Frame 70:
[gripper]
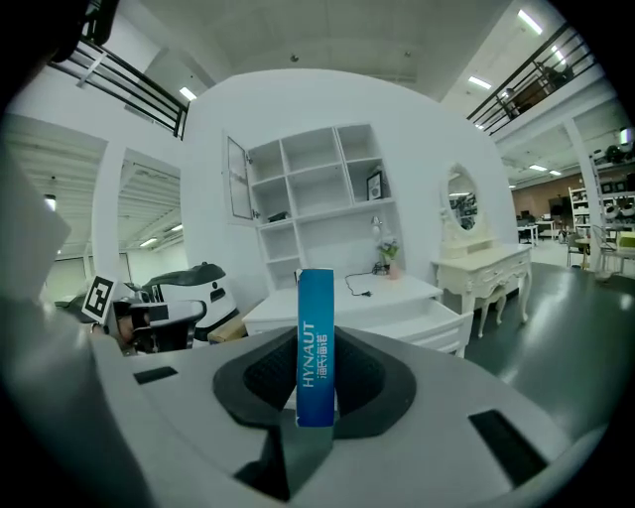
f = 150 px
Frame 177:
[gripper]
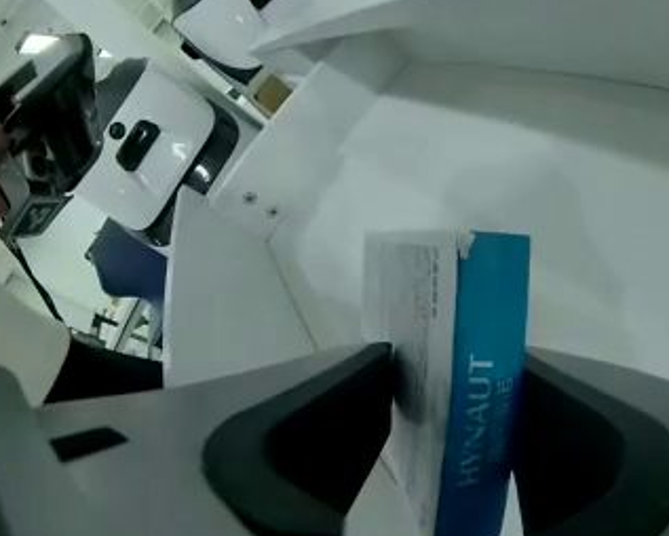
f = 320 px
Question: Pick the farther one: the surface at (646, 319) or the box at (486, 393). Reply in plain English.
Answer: The surface at (646, 319) is the more distant one.

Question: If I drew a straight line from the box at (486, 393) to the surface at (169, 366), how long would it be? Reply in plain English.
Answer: roughly 14.8 centimeters

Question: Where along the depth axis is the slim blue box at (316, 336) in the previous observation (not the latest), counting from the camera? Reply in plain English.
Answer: Looks like 9.1 centimeters.

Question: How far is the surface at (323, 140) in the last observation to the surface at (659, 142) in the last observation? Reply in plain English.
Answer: They're about 33.0 centimeters apart.

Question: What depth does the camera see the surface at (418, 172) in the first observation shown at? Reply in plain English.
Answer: 105.4 centimeters from the camera.

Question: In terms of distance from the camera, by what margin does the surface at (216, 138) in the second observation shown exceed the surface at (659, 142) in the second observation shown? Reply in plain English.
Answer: The gap is 95.9 centimeters.

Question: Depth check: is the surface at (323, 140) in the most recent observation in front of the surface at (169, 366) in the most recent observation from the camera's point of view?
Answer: No

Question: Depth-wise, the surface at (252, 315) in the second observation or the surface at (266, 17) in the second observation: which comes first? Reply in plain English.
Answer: Looks like the surface at (252, 315) in the second observation.

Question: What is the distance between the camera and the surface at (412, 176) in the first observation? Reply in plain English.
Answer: It's roughly 106.6 centimeters from the lens.

